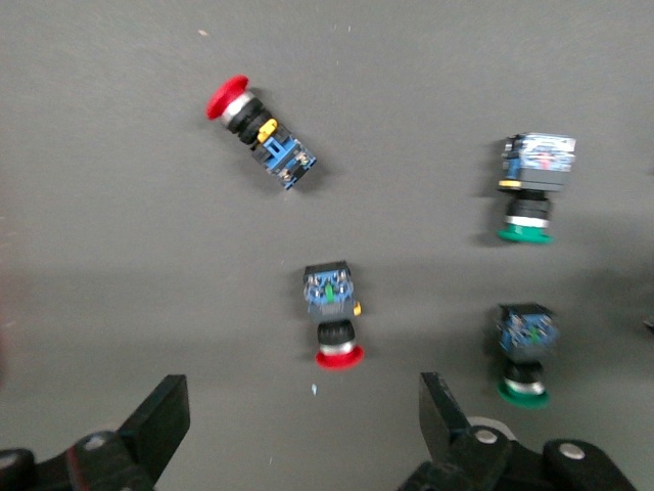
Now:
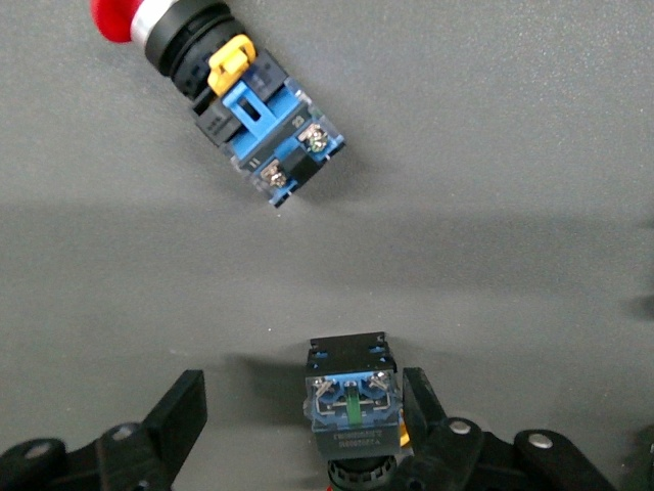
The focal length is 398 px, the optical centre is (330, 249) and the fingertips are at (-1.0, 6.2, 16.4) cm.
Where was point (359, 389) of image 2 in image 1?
[331, 282]
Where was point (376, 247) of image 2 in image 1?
[337, 213]
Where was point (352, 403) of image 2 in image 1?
[328, 289]
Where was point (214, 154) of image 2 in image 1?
[258, 168]
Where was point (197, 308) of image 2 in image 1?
[244, 252]
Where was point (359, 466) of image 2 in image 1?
[333, 325]
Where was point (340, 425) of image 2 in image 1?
[322, 302]
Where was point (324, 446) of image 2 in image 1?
[315, 314]
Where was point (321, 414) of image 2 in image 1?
[312, 297]
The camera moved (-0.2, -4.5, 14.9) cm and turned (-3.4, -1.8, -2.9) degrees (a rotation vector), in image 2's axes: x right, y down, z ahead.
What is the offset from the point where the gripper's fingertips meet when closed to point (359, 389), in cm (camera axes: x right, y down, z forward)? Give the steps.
In image 1: (331, 282)
Lens distortion: small
Corrected for the turn = (331, 282) rotated by (3.4, 1.8, 2.9) degrees = (342, 259)
Disparity in y = 259 - 389 = -130 px
Pixels from centre = 259 - 249 = 10 px
Depth = (focal length * move down - pixels from centre * move ahead) / disparity = (398 * (-4.5) - 10 * 14.9) / (-130) = (-1791 - 149) / (-130) = -1940 / (-130) = 14.9 cm
Right of the camera = (x - centre x) * depth / focal length = (359 - 330) * 14.9 / 398 = 1.1 cm
Down from the camera = (y - centre y) * depth / focal length = (389 - 249) * 14.9 / 398 = 5.2 cm
Offset = (right, down, depth) - fingertips = (1.1, 5.2, 14.9) - (-1.0, 6.2, 16.4) = (2.1, -1.0, -1.5) cm
Between the fingers? maybe
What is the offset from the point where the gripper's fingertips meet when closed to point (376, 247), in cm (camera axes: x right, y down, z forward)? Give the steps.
In image 1: (337, 213)
Lens distortion: small
Corrected for the turn = (337, 213) rotated by (3.4, 1.8, 2.9) degrees = (352, 190)
Disparity in y = 190 - 247 = -57 px
Pixels from centre = 190 - 249 = -59 px
Depth = (focal length * move down - pixels from centre * move ahead) / disparity = (398 * (-4.5) - (-59) * 14.9) / (-57) = (-1791 - (-879.1)) / (-57) = -911.9 / (-57) = 16.0 cm
Right of the camera = (x - centre x) * depth / focal length = (376 - 330) * 16.0 / 398 = 1.8 cm
Down from the camera = (y - centre y) * depth / focal length = (247 - 249) * 16.0 / 398 = -0.1 cm
Offset = (right, down, depth) - fingertips = (1.8, -0.1, 16.0) - (-1.0, 6.2, 16.4) = (2.8, -6.3, -0.4) cm
Between the fingers? no
